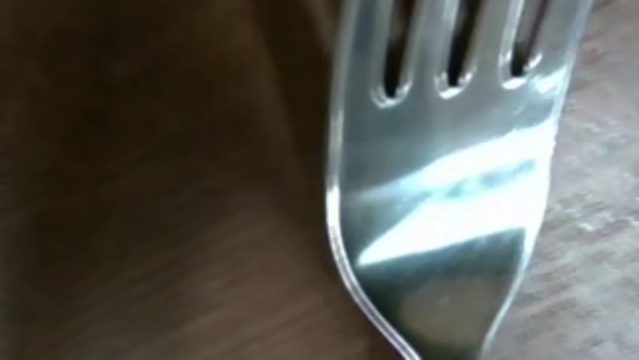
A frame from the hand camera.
Distance from camera: which is greater, the spot at <624, 343> or the spot at <220, 137>?

The spot at <624, 343>

Judge whether the spot at <202, 137> lies more than 17 centimeters away from the camera. Answer yes or no.

No

Is the spot at <368, 36> in excess of 3 centimeters from the lens? Answer yes or no.

Yes

